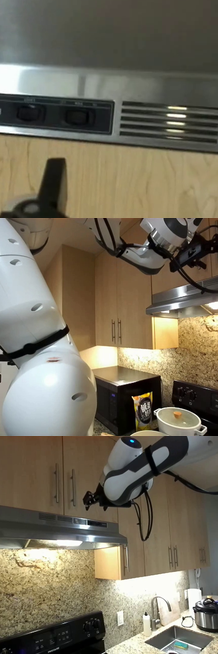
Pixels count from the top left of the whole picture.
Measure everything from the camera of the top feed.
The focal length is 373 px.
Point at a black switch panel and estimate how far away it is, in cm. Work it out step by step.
Pixel: (54, 114)
Edges: (36, 128), (38, 96)
Apparent span = √((38 − 36)² + (128 − 96)²) = 32 px
Real span ≈ 2.9 cm
Distance from the camera = focal length × real span ÷ apparent span = 373 × 2.9 ÷ 32 = 33.8 cm
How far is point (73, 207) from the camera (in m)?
0.334
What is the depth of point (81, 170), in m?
0.333
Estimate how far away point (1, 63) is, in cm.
34.2
